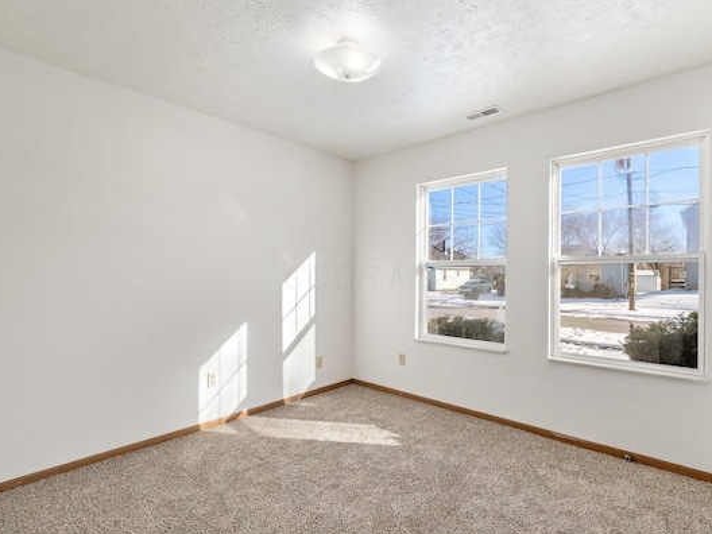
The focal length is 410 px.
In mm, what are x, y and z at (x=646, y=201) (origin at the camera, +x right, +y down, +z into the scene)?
(1955, -438, 2685)

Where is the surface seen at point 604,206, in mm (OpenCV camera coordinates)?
(1783, -428, 2869)

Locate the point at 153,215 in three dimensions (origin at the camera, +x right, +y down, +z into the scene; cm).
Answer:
(-145, -37, 299)

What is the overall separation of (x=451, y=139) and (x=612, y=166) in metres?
1.36

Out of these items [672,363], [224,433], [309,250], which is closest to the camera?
[672,363]

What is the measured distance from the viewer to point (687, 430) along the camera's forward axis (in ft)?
7.93

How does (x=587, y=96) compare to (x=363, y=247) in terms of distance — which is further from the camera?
(x=363, y=247)

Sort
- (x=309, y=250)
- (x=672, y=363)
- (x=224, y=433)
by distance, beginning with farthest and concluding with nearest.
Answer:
1. (x=309, y=250)
2. (x=224, y=433)
3. (x=672, y=363)

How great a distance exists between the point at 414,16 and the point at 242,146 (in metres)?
1.96

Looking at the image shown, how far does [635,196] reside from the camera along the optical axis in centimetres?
274

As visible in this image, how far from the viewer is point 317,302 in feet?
13.7

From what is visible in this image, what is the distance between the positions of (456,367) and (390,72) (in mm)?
2475

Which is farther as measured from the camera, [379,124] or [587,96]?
[379,124]

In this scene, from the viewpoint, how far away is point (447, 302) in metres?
3.88

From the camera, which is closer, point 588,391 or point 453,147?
point 588,391

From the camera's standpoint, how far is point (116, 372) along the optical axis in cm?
279

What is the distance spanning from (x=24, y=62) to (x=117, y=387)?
2.06 meters

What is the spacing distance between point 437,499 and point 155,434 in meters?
2.04

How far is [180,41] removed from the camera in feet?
7.56

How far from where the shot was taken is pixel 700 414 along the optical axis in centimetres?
238

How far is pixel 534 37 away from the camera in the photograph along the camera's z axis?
2191 mm

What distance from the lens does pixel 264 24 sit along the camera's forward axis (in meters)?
2.15

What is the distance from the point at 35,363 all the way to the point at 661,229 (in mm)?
3991
